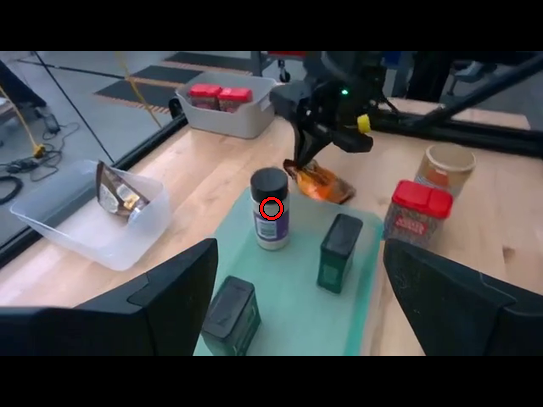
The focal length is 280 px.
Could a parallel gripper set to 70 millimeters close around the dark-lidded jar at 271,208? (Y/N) Y
